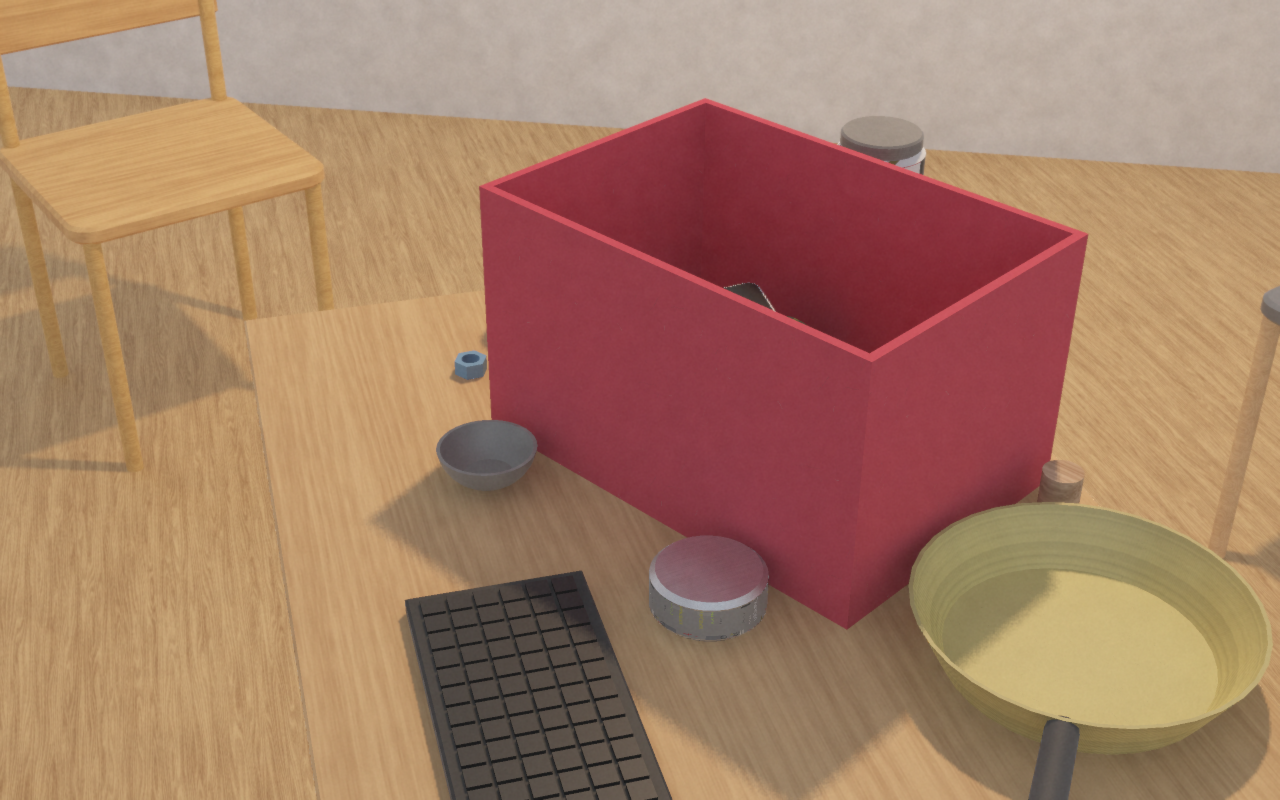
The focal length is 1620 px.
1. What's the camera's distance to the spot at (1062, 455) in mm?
2810
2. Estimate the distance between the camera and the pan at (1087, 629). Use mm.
1138
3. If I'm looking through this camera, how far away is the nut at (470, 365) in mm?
1424
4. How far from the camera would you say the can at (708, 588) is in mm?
1126
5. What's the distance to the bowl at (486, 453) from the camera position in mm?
1318
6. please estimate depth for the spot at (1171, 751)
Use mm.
1042
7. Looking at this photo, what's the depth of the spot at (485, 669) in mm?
1080
